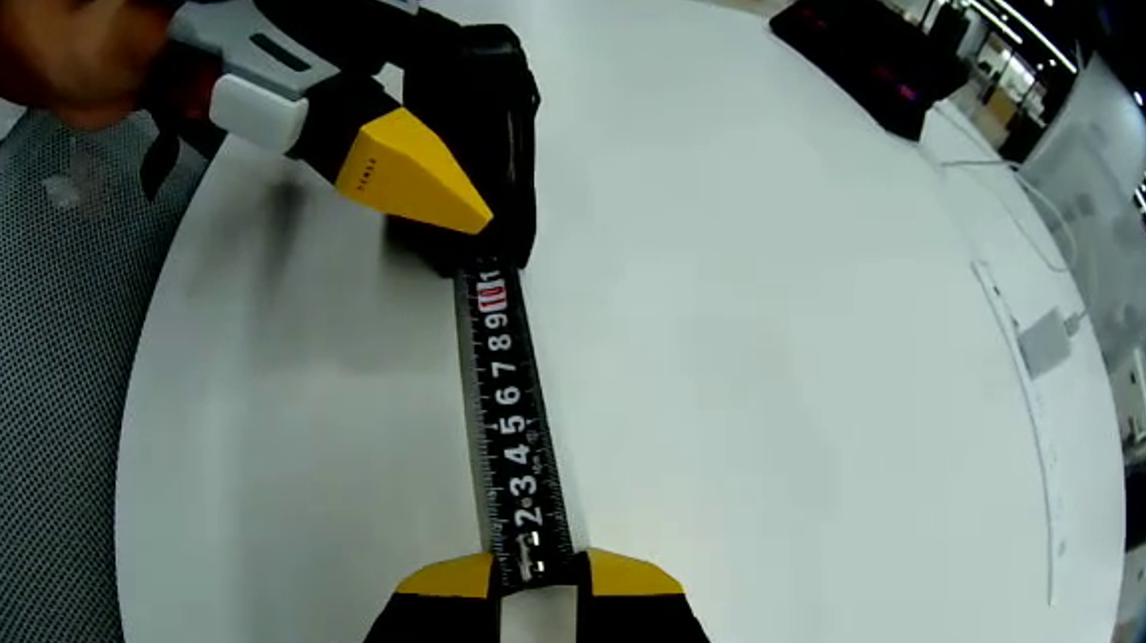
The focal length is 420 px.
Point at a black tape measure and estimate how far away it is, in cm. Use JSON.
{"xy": [515, 458], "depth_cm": 11.8}
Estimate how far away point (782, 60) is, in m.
0.297
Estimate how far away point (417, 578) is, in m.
0.082
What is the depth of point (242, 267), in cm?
17.8
